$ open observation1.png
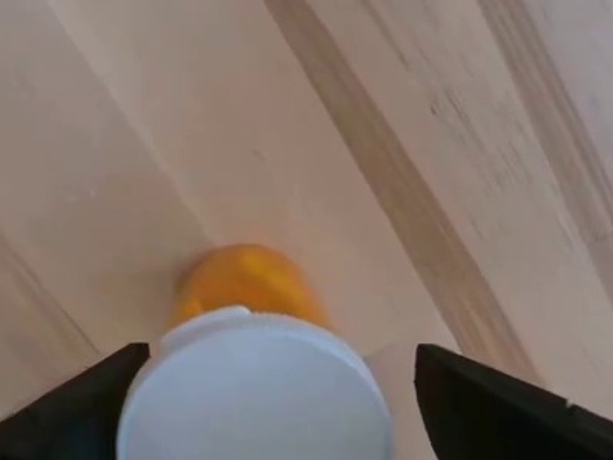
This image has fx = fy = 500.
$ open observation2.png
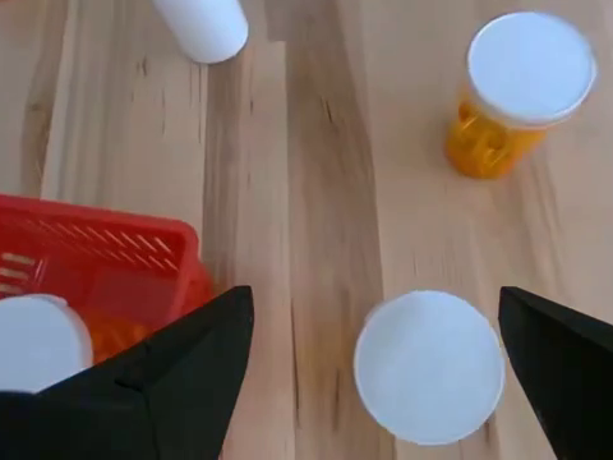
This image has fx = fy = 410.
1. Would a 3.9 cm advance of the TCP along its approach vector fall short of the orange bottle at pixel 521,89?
yes
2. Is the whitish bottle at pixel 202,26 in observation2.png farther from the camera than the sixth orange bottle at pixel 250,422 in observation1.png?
yes
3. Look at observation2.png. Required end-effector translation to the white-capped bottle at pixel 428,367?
1.5 cm right, 2.6 cm down, 0.5 cm forward
